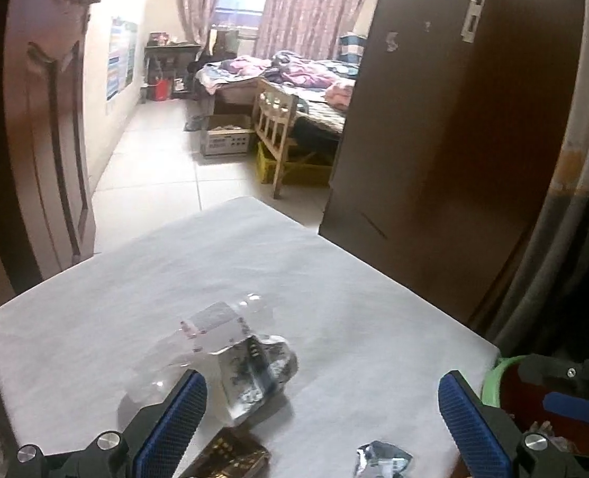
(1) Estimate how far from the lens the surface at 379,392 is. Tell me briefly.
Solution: 31.5 cm, roughly.
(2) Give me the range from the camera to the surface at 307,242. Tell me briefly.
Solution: Around 54.0 cm.
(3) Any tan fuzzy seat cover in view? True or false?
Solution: false
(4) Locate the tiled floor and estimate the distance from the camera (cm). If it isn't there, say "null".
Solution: 154,166, 180.8 cm
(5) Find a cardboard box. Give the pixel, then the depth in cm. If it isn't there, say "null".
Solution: 225,137, 193.9 cm
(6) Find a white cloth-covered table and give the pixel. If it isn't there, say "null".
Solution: 111,293
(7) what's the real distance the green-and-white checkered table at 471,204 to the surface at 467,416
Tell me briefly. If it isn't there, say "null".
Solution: null
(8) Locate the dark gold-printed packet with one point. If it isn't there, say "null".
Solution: 225,470
